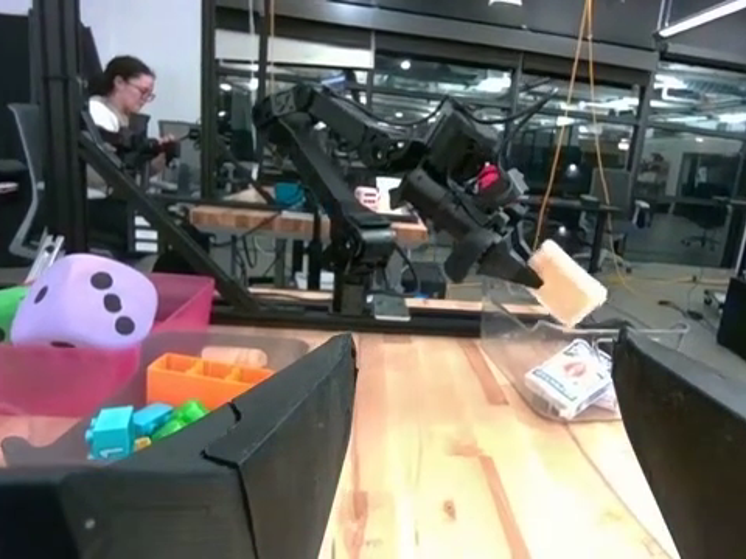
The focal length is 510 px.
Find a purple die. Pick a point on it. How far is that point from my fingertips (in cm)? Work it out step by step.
Where the fingertips would meet: pixel (497, 363), depth ≈ 10.9 cm
Purple die: pixel (89, 303), depth ≈ 42.4 cm
Forward = object depth - fingertip depth = 42.4 - 10.9 = 31.5 cm
Right of the fingertips ≈ -31.1 cm
Down from the fingertips ≈ 0.4 cm
Straight-line distance = sqrt(forward^2 + right^2 + down^2) = sqrt(31.5^2 + (-31.1)^2 + 0.4^2) = 44.3 cm
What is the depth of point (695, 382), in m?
0.080
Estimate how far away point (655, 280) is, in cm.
488.3
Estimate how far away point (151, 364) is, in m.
0.419
